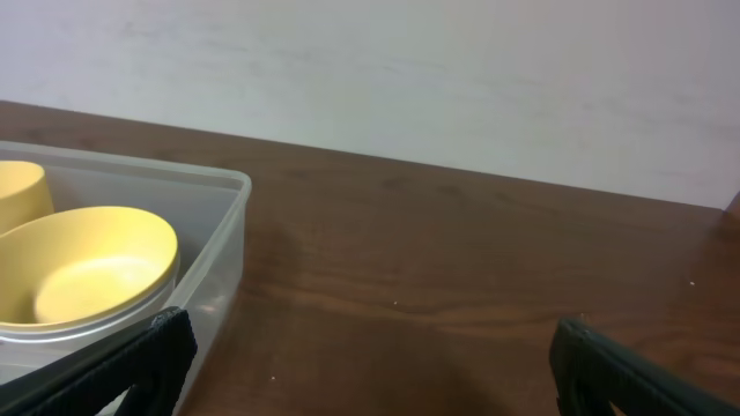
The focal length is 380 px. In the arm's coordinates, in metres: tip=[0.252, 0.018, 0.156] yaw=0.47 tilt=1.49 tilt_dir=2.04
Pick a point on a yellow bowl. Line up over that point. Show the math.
Yellow bowl: at (27, 206)
Where the gripper would land: below the image
Offset right in the image ≈ -0.244 m
Offset up in the image ≈ 0.169 m
Image right, in the arm's axes = (cos(yaw), sin(yaw)) = (cos(0.47), sin(0.47)) = (0.892, 0.453)
Image up, in the arm's axes = (-sin(yaw), cos(yaw)) = (-0.453, 0.892)
Move = offset right · image right + offset up · image up = -0.244 · (0.892, 0.453) + 0.169 · (-0.453, 0.892) = (-0.294, 0.040) m
Goal = tip + move = (0.252, 0.018) + (-0.294, 0.040) = (-0.042, 0.058) m
Distance to move = √((-0.294)² + 0.040²) = 0.297 m
Lined up before moving (within 0.02 m)? 0.297 ≥ 0.02, so no
